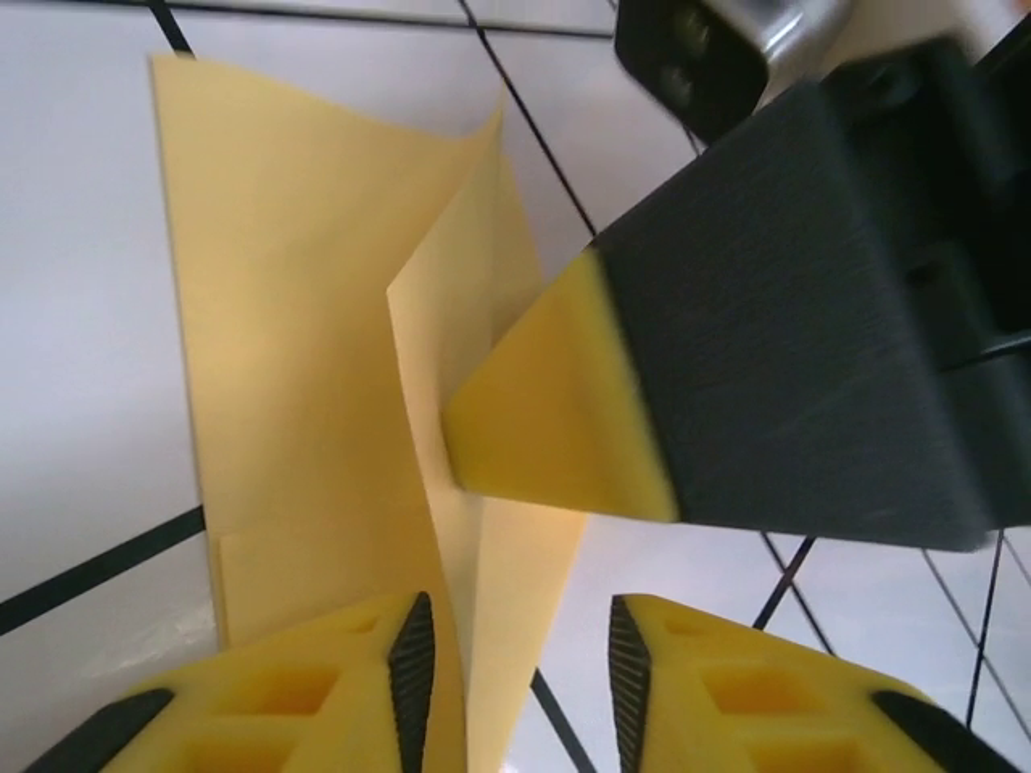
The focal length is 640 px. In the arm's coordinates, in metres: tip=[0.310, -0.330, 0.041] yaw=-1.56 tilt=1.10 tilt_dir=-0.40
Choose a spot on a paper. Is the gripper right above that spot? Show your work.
Paper: pixel (292, 322)
Going straight down, the gripper lands at: (409, 643)
Error right in the picture ≈ -0.032 m
Error up in the picture ≈ 0.056 m
Picture right, in the arm's axes = (cos(yaw), sin(yaw)) = (cos(-1.56), sin(-1.56)) = (0.011, -1.000)
Picture up, in the arm's axes = (-sin(yaw), cos(yaw)) = (1.000, 0.011)
Move = error right · picture right + error up · picture up = -0.032 · (0.011, -1.000) + 0.056 · (1.000, 0.011) = (0.056, 0.033) m
New position = tip + move = (0.310, -0.330) + (0.056, 0.033) = (0.366, -0.297) m
Distance to move = √(0.056² + 0.033²) = 0.065 m
Lined up (within 0.02 m)? 0.065 ≥ 0.02, so no
